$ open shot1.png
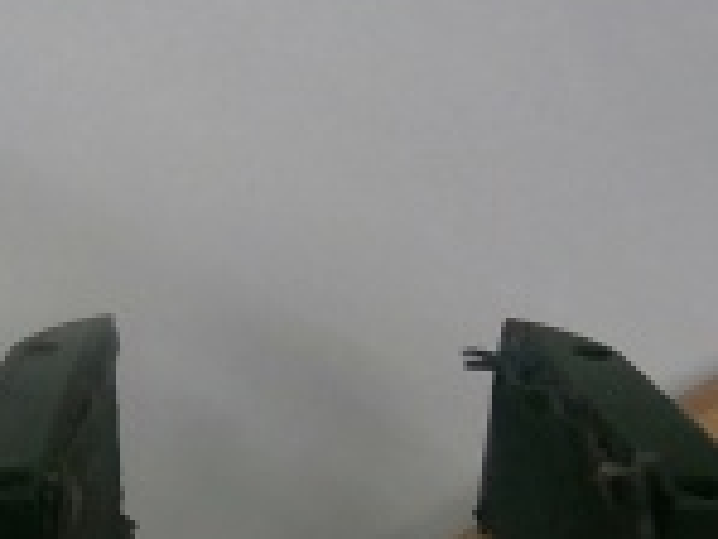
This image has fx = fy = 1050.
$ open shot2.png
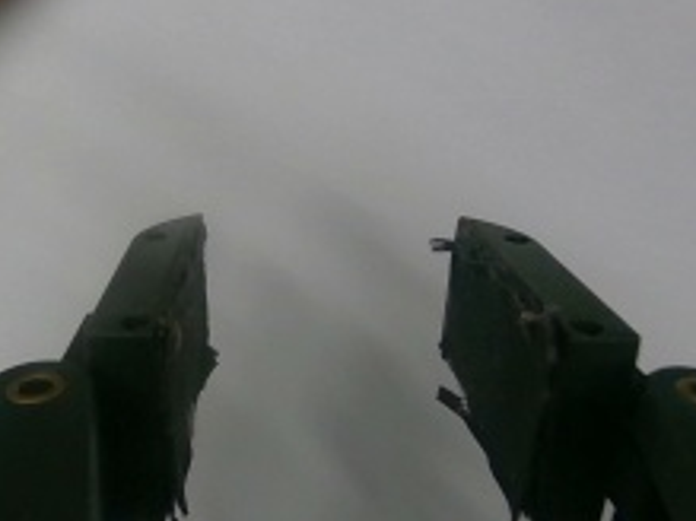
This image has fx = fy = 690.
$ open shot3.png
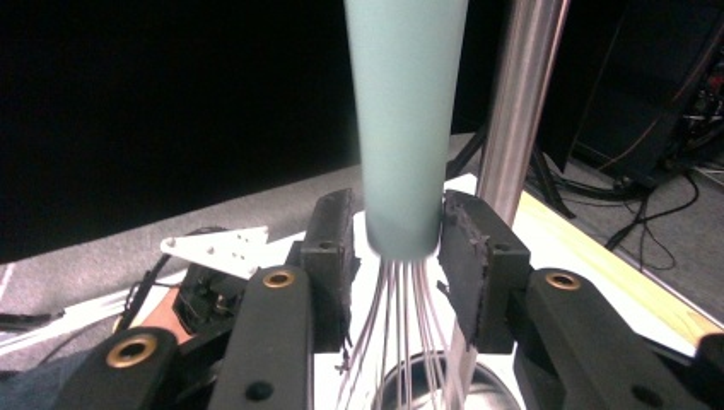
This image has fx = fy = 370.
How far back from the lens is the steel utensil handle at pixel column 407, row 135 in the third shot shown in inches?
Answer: 3.1 inches
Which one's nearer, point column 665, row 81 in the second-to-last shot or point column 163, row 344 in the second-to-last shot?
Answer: point column 163, row 344 in the second-to-last shot
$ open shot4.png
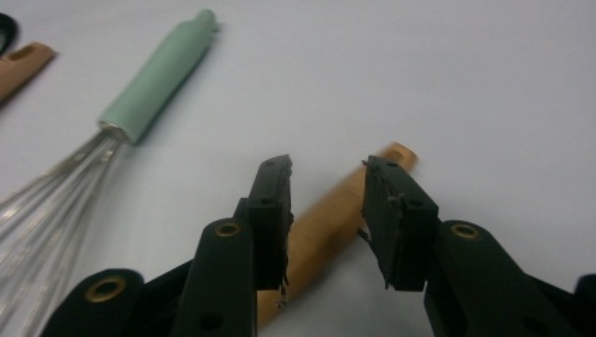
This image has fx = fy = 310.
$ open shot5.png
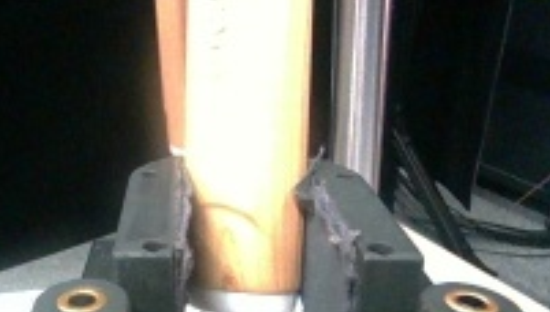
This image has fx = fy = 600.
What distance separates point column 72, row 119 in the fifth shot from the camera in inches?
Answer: 48.0 inches
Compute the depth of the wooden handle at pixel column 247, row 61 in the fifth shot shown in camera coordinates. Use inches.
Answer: 4.1 inches
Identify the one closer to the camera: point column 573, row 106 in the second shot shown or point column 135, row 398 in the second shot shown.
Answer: point column 135, row 398 in the second shot shown
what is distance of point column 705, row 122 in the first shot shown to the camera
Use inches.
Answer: 8.8 inches
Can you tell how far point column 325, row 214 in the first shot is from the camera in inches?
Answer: 7.7 inches
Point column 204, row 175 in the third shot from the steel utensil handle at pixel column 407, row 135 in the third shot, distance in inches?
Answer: 49.4 inches
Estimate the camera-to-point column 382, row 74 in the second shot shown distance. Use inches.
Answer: 7.6 inches
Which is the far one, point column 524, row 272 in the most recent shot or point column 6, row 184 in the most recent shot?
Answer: point column 524, row 272 in the most recent shot
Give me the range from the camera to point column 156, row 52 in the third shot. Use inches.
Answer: 37.0 inches
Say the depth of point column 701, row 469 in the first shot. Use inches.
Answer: 3.1 inches
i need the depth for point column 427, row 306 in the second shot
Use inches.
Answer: 6.6 inches
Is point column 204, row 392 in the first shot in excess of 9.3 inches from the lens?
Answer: no
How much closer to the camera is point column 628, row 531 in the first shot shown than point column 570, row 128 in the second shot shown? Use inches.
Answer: 4.5 inches
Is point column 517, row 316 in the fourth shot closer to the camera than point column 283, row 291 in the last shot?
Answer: yes
